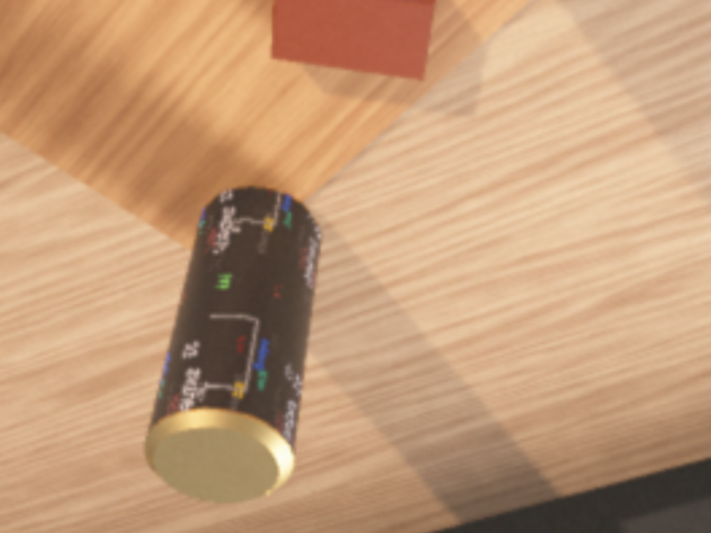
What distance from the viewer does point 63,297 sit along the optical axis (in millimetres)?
550

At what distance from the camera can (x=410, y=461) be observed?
619mm

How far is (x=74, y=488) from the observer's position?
2.140 feet

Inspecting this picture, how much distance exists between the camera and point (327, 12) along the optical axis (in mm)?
416

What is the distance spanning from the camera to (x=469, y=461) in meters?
0.62

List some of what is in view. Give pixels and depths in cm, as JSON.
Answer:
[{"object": "block", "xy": [348, 22], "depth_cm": 41.8}, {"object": "can", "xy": [238, 348], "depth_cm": 41.8}]

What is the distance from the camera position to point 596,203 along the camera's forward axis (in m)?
0.49
